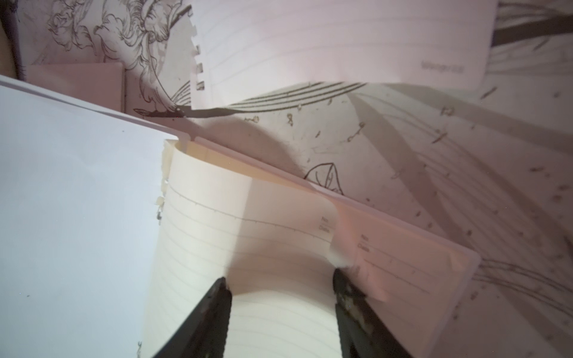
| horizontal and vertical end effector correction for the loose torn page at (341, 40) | Right by 2.6 centimetres, then up by 9.8 centimetres |
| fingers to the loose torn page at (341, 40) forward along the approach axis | 4.4 centimetres |
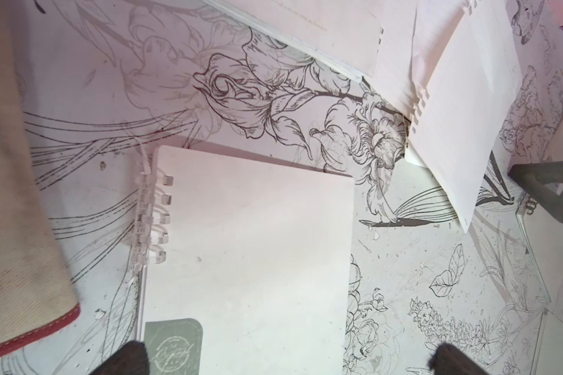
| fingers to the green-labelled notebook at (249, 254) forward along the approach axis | 9.0 centimetres |
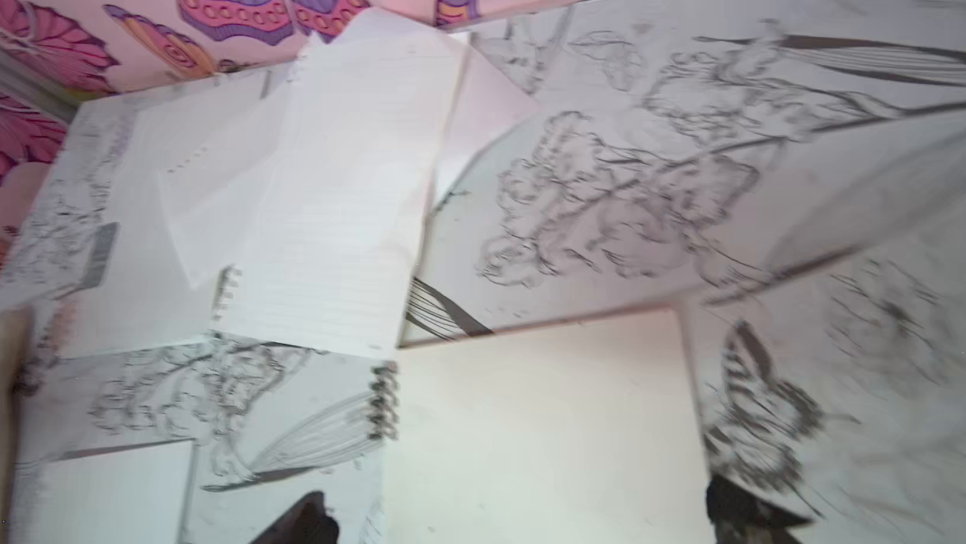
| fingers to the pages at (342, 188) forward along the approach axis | 27.0 centimetres |
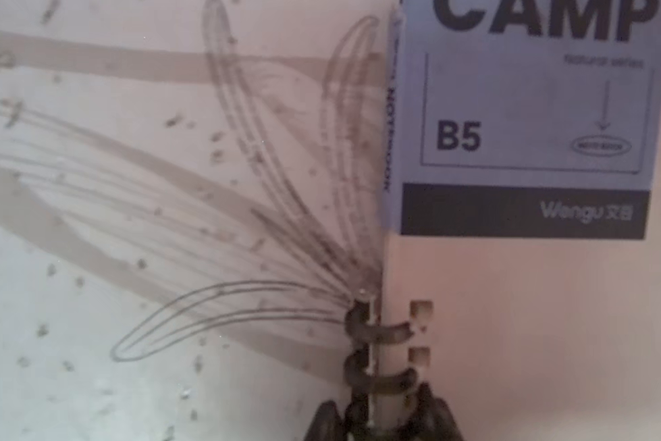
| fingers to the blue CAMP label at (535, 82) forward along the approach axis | 2.9 centimetres |
